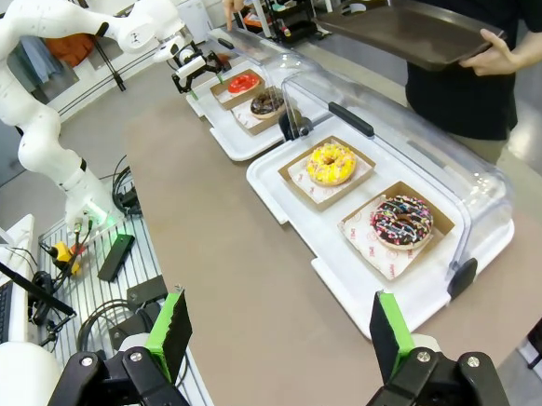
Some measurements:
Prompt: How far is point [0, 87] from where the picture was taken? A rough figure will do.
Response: It's 61 cm away.

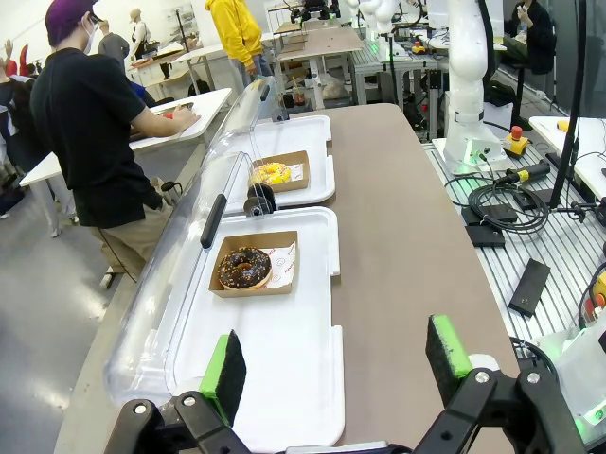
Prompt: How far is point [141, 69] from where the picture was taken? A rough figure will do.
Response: It's 349 cm away.

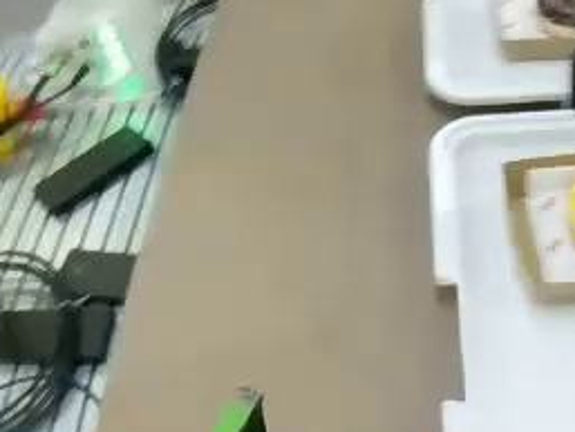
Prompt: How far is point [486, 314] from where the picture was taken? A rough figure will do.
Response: It's 54 cm away.

